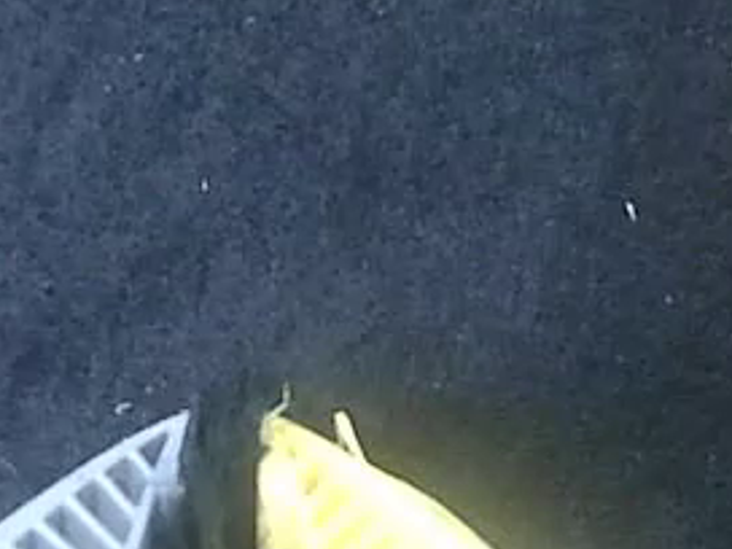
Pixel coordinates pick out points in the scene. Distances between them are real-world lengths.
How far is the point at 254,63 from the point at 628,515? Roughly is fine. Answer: 7 centimetres
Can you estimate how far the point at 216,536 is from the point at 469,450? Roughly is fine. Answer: 3 centimetres
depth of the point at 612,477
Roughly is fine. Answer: 14 centimetres
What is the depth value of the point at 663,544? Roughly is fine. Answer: 14 centimetres
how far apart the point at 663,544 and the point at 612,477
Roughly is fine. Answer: 1 centimetre
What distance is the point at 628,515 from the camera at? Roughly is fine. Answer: 14 centimetres
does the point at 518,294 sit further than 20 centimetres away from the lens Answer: no
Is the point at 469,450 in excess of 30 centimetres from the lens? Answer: no
